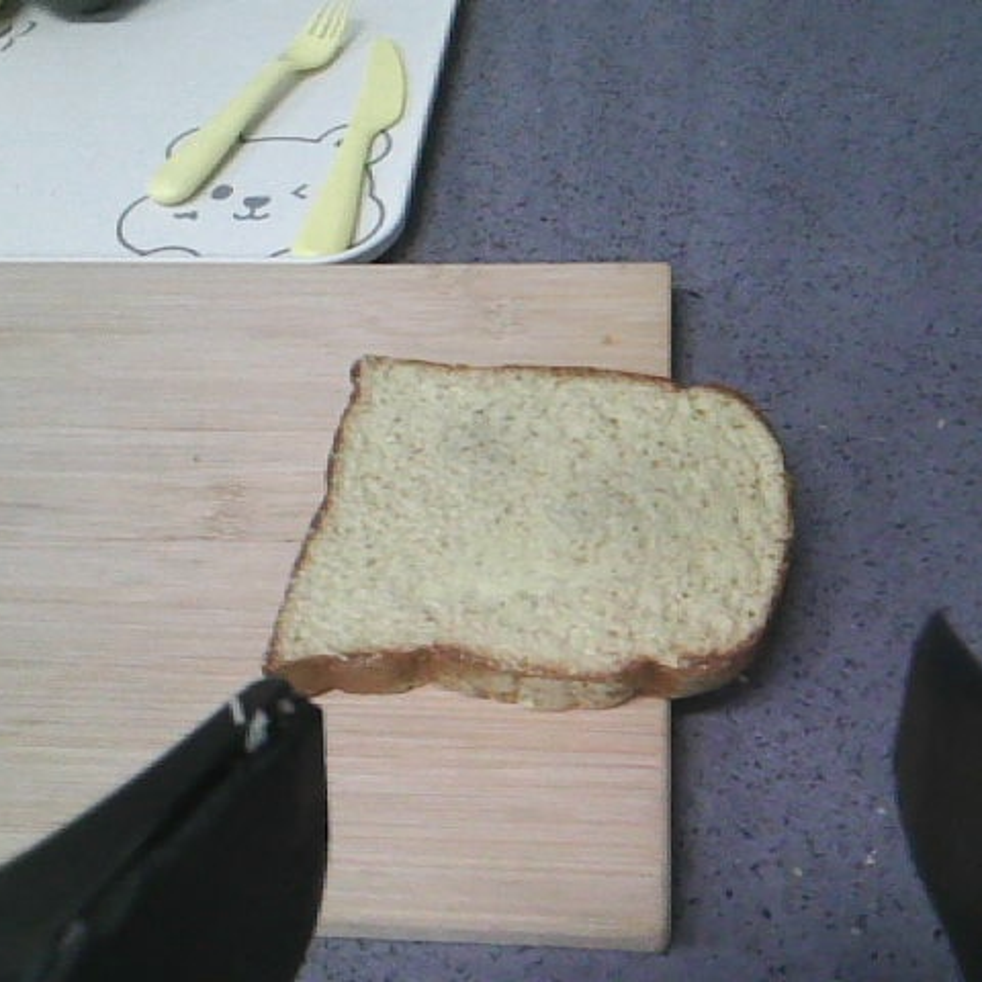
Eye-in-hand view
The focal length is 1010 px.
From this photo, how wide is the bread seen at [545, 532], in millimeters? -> 138 millimeters
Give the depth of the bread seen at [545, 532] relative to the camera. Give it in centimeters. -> 28.9 centimeters
